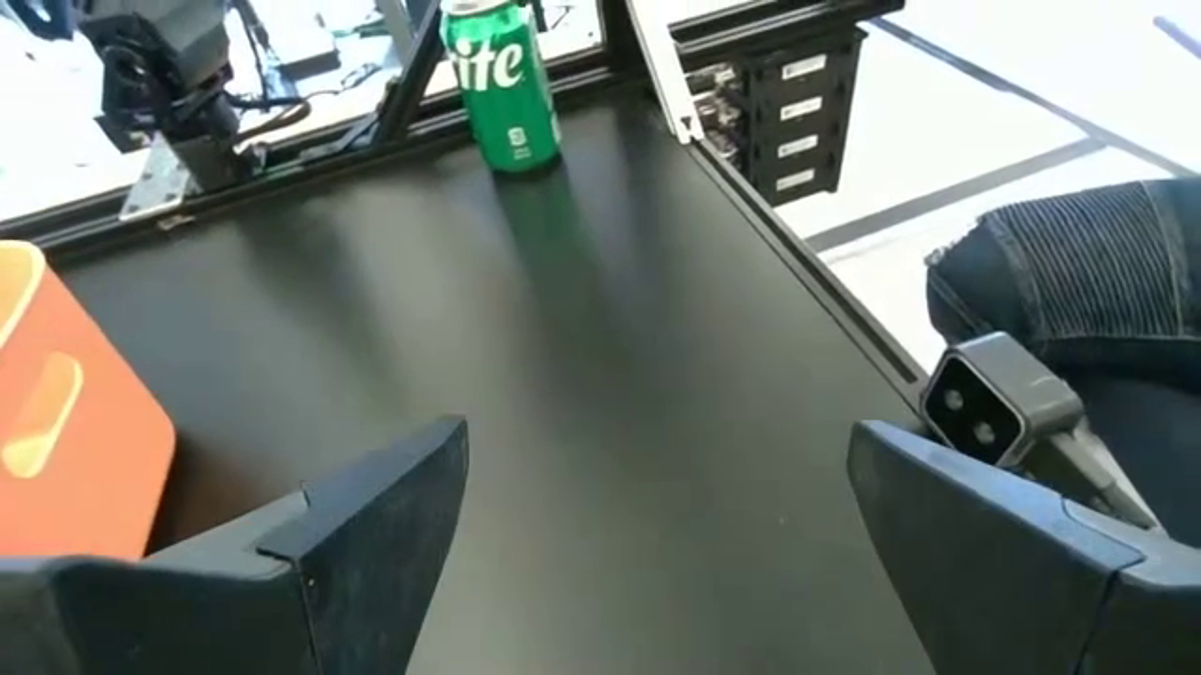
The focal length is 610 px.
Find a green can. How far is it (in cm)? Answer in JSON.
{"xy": [490, 38], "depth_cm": 40.5}
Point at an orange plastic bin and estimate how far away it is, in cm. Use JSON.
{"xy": [85, 424], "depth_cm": 26.5}
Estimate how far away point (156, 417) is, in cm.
31.9
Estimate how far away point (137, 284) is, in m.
0.46
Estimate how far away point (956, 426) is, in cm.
25.5
